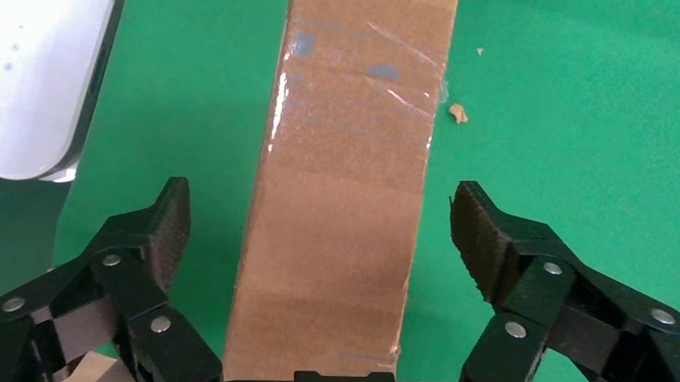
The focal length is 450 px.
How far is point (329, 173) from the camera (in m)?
0.14
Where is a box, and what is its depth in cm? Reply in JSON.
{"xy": [350, 177], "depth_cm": 13.7}
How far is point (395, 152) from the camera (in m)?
0.14
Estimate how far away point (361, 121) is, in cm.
13.7
